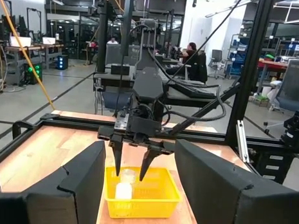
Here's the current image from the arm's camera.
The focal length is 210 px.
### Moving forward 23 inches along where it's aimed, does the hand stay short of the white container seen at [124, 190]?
no

